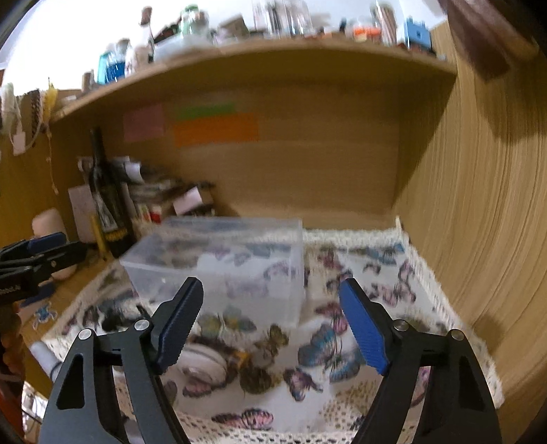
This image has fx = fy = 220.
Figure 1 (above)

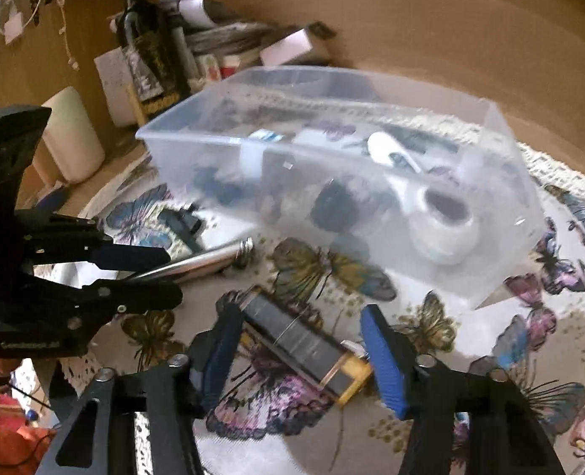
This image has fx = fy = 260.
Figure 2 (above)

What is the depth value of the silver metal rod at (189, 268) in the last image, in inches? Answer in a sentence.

I'd say 5.9 inches.

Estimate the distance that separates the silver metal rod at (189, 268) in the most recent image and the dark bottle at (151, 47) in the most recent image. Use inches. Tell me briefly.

About 11.4 inches.

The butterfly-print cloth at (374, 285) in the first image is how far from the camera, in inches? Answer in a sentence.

Its depth is about 12.0 inches.

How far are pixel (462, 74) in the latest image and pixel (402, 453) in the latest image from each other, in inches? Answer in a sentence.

It's about 15.4 inches.

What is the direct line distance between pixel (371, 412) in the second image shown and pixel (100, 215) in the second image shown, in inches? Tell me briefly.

roughly 10.8 inches

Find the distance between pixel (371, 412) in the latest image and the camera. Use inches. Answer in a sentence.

Pixel (371, 412) in the latest image sits about 3.9 inches away.

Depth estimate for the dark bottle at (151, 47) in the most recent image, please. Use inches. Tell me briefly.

Roughly 8.8 inches.

